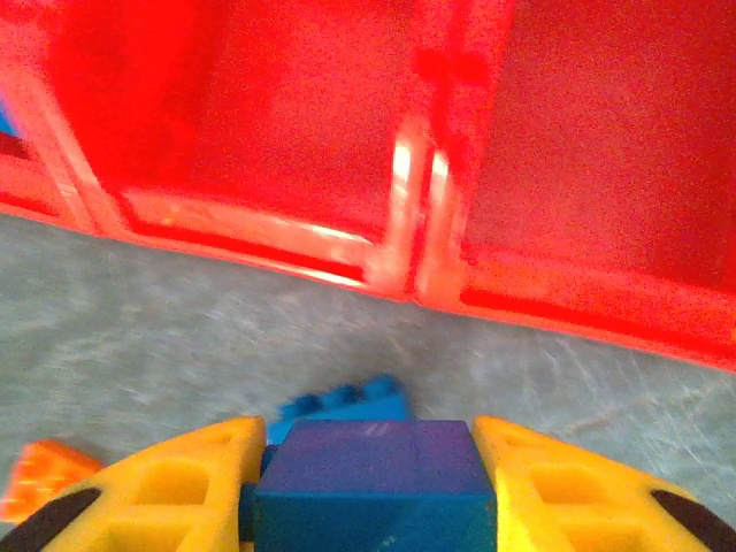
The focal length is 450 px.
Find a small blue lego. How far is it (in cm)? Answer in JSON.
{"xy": [380, 399], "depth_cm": 15.5}
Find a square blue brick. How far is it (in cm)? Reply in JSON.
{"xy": [346, 485], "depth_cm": 6.9}
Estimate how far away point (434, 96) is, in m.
0.11
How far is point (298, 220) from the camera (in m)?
0.14
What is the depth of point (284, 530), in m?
0.07
